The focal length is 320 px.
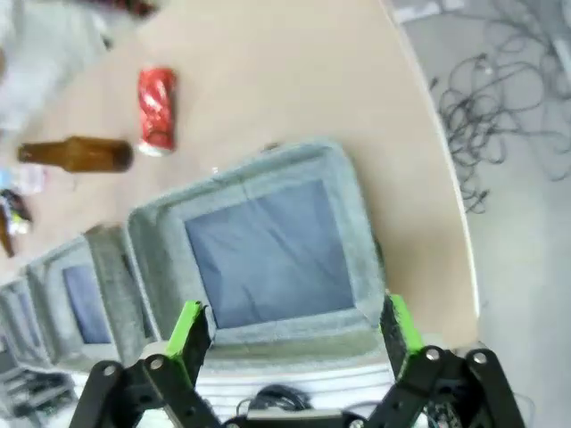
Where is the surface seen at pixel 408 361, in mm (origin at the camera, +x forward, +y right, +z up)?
(94, 40, -46)

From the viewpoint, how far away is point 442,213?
343 millimetres

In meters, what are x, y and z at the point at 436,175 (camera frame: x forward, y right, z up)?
(0.340, 0.171, 0.051)

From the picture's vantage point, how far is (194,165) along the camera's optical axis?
436 millimetres

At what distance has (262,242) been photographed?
1.330 feet

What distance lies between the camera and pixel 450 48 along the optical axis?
3.302 feet

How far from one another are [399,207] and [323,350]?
0.609 feet

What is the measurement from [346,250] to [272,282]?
0.342ft

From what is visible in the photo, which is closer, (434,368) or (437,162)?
(434,368)

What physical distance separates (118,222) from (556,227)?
55.27 inches

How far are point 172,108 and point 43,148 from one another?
0.645 feet

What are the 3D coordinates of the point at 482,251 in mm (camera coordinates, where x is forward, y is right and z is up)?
(1055, 732, -115)

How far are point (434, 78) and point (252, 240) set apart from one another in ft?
3.383

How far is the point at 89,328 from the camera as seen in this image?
54.1 cm

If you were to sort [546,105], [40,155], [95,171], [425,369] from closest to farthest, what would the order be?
[425,369], [40,155], [95,171], [546,105]

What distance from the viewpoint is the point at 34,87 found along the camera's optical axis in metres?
0.673

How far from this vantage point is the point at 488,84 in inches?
38.52

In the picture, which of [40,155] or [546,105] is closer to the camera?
[40,155]

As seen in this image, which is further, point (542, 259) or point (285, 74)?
point (542, 259)

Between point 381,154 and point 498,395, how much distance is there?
0.318 m

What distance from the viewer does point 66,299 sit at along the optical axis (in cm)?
54.6

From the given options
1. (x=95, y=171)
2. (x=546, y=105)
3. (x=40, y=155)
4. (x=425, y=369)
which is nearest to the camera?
(x=425, y=369)

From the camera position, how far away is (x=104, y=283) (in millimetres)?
398
